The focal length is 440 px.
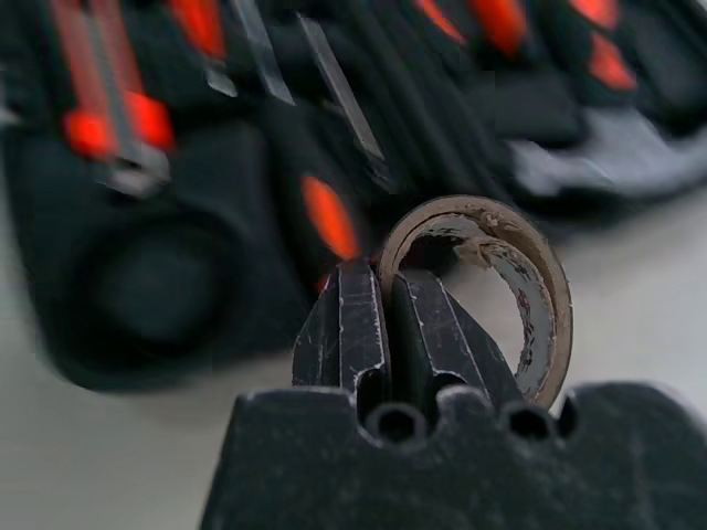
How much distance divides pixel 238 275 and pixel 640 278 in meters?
0.16

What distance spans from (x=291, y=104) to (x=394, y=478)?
0.481 ft

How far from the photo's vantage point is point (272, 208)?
14.6 centimetres

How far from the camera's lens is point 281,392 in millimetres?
63

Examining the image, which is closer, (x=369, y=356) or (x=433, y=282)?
(x=369, y=356)

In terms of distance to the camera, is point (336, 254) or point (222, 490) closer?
point (222, 490)

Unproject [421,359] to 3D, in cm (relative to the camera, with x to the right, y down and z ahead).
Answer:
(1.1, 1.5, 6.8)

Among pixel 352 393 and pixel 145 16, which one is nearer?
pixel 352 393

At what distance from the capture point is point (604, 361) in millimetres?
159

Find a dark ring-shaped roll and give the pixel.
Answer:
(486, 276)

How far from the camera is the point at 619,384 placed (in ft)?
0.20

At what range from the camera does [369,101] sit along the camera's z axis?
17.1cm

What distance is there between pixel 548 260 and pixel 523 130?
0.07m

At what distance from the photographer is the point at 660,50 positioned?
0.629 ft

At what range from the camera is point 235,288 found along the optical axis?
0.14 m

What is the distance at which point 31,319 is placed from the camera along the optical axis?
12.0 centimetres

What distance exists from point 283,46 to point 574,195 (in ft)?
0.42

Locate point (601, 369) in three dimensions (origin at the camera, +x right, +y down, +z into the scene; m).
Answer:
(0.090, 0.039, 0.157)
